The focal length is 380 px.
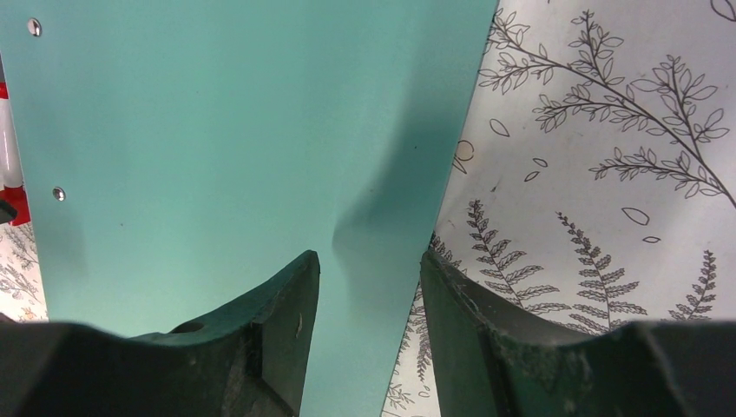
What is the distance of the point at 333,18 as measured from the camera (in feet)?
0.447

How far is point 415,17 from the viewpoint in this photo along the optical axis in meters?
0.127

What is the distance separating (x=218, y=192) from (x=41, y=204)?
0.133 metres

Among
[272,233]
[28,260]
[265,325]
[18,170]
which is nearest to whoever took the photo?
[265,325]

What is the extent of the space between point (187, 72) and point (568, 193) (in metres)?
0.161

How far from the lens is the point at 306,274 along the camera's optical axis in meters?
0.121

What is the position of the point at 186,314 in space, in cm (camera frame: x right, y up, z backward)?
(-10.5, -5.7, -21.2)

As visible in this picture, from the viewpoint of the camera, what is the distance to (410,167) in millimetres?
143

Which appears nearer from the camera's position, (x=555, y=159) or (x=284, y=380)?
(x=284, y=380)

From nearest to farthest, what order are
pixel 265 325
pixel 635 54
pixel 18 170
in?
1. pixel 265 325
2. pixel 635 54
3. pixel 18 170

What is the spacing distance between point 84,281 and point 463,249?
235 millimetres

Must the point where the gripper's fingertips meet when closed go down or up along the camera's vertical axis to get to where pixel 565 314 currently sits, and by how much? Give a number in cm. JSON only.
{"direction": "down", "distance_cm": 1.9}

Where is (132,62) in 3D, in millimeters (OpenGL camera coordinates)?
(-111, 70, -173)

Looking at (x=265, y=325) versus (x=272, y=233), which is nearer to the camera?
(x=265, y=325)

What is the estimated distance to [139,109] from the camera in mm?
179

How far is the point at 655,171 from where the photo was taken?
0.372 feet

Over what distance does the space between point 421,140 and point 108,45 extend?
15.7 centimetres

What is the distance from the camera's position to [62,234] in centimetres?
22.5

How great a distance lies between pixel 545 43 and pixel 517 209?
0.178 feet

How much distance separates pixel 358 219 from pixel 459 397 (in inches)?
3.41

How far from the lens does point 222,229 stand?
0.183 metres

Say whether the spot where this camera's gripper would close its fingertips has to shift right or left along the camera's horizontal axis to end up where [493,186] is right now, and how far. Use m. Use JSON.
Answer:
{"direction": "right", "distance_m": 0.044}

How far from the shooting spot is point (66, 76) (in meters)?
0.189

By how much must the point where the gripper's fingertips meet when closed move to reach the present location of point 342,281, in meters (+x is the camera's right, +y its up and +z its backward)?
(-0.013, -0.013, -0.023)

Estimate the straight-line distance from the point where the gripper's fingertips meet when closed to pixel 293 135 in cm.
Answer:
5.9

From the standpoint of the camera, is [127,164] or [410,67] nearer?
[410,67]

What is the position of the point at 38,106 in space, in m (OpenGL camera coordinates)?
(-0.181, 0.058, -0.202)
